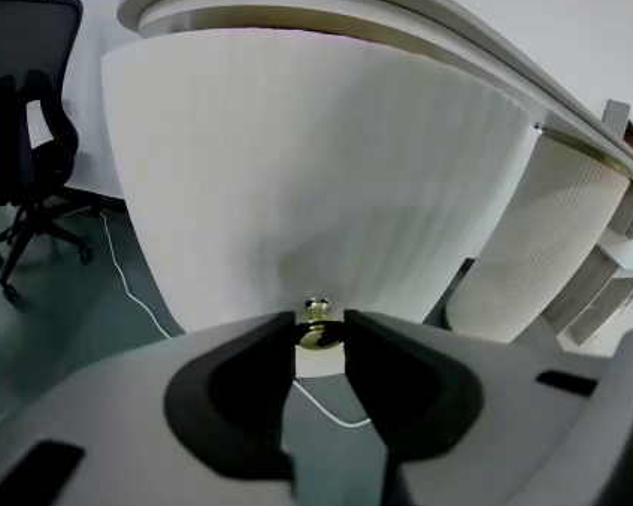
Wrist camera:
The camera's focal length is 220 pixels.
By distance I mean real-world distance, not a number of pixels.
distance from the spot at pixel [115, 235] to the spot at pixel [123, 250] is roughly 5.0 in
The distance separating the spot at pixel [524, 226] and the spot at pixel [482, 21] is roughly 23.6 in.
As the crow flies, the spot at pixel [523, 187] to the spot at pixel [482, 255] is 9.7 in.
In the comparison between the spot at pixel [111, 229] and the spot at pixel [482, 255], the closer to the camera is the spot at pixel [482, 255].
The spot at pixel [524, 226] is more remote from the camera than the spot at pixel [482, 21] by 15.5 in.
